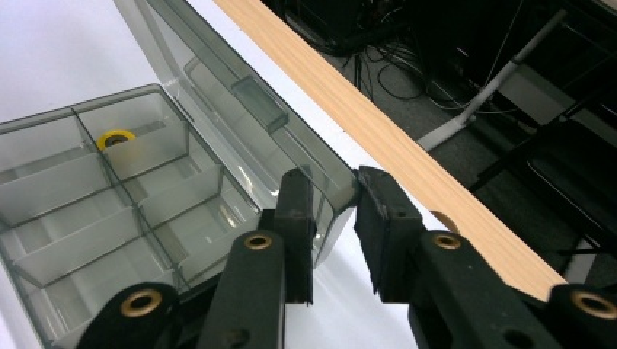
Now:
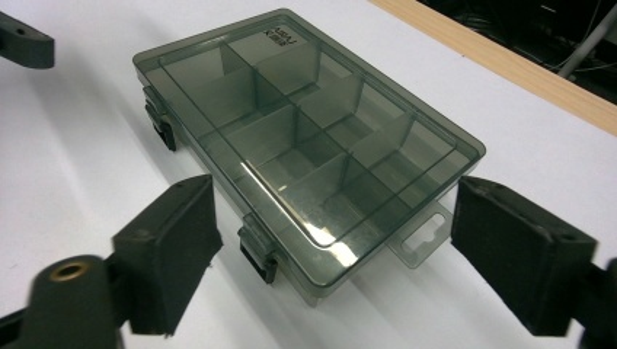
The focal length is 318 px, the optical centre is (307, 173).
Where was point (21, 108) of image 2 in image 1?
out of view
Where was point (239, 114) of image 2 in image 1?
[88, 192]
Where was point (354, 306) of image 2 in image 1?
out of view
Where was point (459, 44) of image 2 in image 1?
[350, 111]
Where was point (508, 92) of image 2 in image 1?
hidden
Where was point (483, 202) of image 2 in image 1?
on the gripper
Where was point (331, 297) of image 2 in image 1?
out of view
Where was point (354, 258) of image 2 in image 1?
out of view
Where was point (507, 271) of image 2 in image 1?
on the gripper
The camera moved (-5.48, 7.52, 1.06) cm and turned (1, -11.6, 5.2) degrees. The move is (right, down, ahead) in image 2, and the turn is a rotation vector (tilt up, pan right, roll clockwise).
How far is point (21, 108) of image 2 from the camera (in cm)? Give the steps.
Same point in image 1: out of view, so can't triangulate
Depth by eye ≈ 24.0 cm
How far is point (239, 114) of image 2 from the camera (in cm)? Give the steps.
Same point in image 1: (88, 192)
Lens distortion: small
Without the rotation = (88, 192) rotated by (-1, 11.6, -5.2) degrees = (174, 210)
Disparity in y = 210 - 114 = 96 px
Pixels from centre = 210 - 173 = 37 px
Depth = (focal length * move down - pixels from centre * move ahead) / disparity = (318 * 7.52 - 37 * 1.06) / 96 = (2391.36 - 39.22) / 96 = 2352.14 / 96 = 24.5 cm
